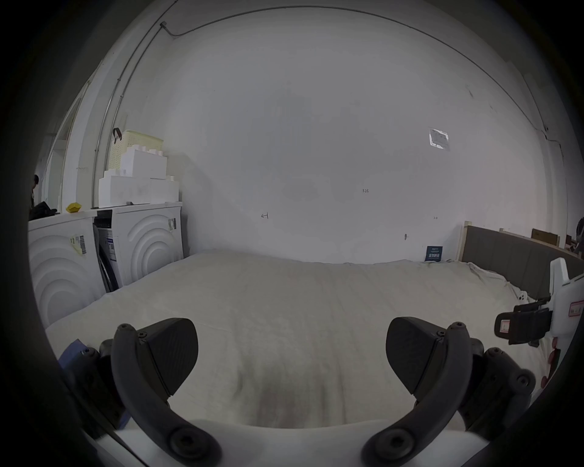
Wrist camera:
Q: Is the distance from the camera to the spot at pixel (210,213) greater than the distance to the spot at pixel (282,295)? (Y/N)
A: Y
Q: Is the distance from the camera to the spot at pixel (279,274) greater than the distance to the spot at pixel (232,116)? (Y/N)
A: N
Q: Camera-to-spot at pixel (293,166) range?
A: The z-distance from the camera to the spot at pixel (293,166) is 1038 millimetres.
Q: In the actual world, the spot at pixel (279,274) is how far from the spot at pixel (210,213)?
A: Measured in 3D, the distance from the spot at pixel (279,274) to the spot at pixel (210,213) is 693 millimetres.
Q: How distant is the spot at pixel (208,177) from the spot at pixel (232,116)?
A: The distance separating the spot at pixel (232,116) and the spot at pixel (208,177) is roughly 476 millimetres.
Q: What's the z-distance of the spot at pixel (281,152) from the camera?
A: The camera sees the spot at pixel (281,152) at a depth of 1027 millimetres.
